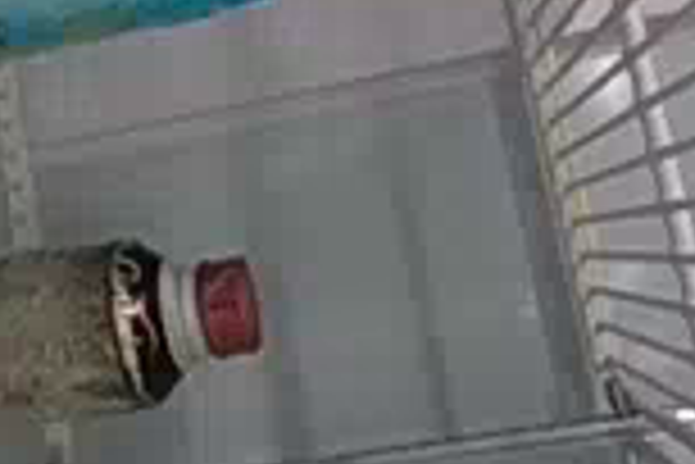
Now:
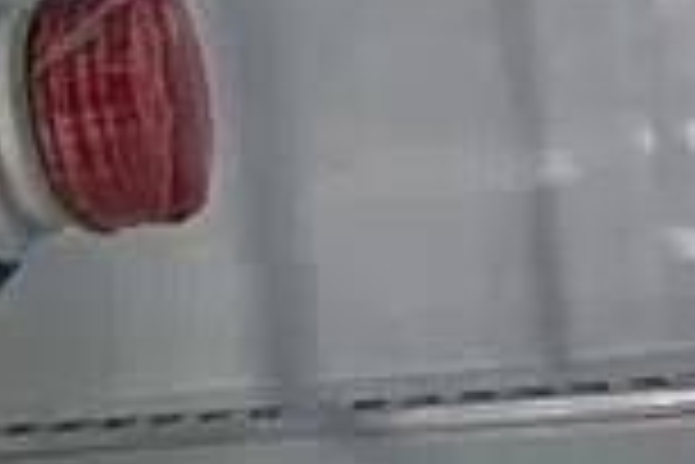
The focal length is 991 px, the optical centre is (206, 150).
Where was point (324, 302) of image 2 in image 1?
[313, 403]
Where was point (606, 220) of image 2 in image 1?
[467, 348]
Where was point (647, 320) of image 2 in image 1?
[494, 404]
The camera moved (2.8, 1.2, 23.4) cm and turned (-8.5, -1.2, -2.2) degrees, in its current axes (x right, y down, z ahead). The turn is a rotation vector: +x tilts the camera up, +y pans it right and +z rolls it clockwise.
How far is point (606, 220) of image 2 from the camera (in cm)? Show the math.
Match in image 1: (467, 348)
Lens distortion: small
Without the rotation = (467, 348) rotated by (8.5, 1.2, 2.2) degrees = (479, 209)
Disparity in x = 479 − 606 = -127 px
Pixels from centre = 479 − 206 = 273 px
Depth = (focal length × move right − pixels from centre × move ahead) / disparity = (991 × 2.8 − 273 × 23.4) / (-127) = (2774.8 − 6388.2) / (-127) = -3613.4 / (-127) = 28.5 cm
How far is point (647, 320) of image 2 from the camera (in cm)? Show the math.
Match in image 1: (494, 404)
Lens distortion: small
Without the rotation = (494, 404) rotated by (8.5, 1.2, 2.2) degrees = (502, 264)
Disparity in x = 502 − 647 = -145 px
Pixels from centre = 502 − 206 = 296 px
Depth = (focal length × move right − pixels from centre × move ahead) / disparity = (991 × 2.8 − 296 × 23.4) / (-145) = (2774.8 − 6926.4) / (-145) = -4151.6 / (-145) = 28.6 cm
